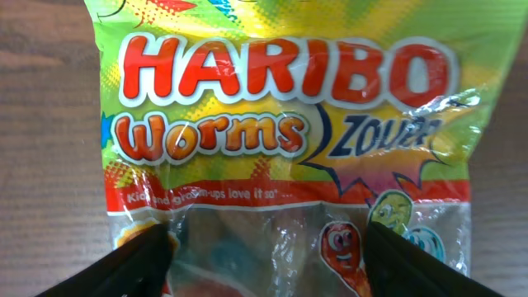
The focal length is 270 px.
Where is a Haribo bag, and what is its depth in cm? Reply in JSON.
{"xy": [295, 110], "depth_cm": 8.9}
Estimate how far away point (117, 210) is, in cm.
8.6
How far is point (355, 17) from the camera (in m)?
0.100
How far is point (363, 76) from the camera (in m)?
0.092
